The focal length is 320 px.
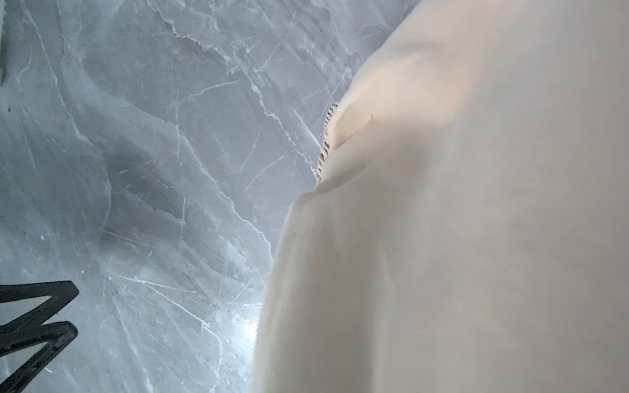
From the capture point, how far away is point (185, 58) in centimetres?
34.5

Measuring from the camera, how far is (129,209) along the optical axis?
1.238 feet

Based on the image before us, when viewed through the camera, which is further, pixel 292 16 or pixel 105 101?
pixel 105 101

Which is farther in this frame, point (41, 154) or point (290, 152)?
point (41, 154)

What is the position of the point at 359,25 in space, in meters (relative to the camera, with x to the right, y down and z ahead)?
(0.040, -0.132, 0.269)

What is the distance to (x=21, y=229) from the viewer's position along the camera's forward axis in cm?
44.7

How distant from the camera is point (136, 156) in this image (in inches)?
14.64

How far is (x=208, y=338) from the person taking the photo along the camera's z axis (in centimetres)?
33.6

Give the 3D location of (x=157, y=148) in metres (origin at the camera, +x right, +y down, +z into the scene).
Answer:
(-0.151, -0.044, 0.360)

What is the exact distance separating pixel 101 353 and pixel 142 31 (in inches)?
12.70

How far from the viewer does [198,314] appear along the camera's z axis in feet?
1.119

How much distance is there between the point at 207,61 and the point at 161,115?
0.233 ft

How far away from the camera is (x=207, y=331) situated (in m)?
0.336

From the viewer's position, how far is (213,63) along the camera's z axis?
1.085ft

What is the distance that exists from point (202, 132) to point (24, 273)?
0.956 feet

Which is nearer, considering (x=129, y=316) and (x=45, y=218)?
(x=129, y=316)

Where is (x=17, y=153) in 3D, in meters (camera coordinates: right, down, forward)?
(-0.335, -0.045, 0.448)

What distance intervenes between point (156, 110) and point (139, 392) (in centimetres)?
27.6

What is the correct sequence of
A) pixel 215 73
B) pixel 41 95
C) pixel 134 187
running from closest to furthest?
pixel 215 73 → pixel 134 187 → pixel 41 95

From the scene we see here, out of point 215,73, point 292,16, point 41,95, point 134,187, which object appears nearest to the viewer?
point 292,16

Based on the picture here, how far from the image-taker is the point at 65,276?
1.372 ft

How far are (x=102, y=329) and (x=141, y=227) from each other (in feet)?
0.391

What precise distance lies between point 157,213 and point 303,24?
0.225 m
